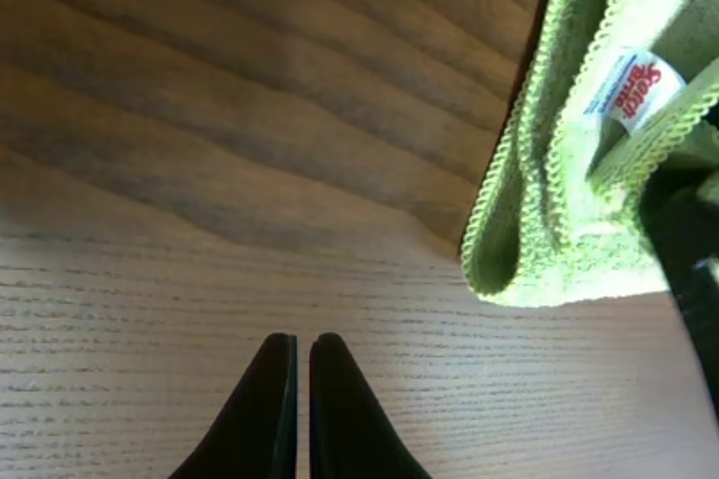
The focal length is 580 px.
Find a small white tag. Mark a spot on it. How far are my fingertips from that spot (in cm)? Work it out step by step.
Where the fingertips would meet: pixel (294, 363), depth ~ 9.5 cm
Small white tag: pixel (642, 84), depth ~ 14.5 cm
Forward = object depth - fingertip depth = 14.5 - 9.5 = 5.0 cm
Right of the fingertips ~ 8.7 cm
Down from the fingertips ~ -5.2 cm
Distance = sqrt(forward**2 + right**2 + down**2) = sqrt(5.0**2 + 8.7**2 + (-5.2)**2) = 11.3 cm
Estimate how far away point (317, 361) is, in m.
0.081
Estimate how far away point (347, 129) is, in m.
0.138
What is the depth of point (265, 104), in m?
0.126
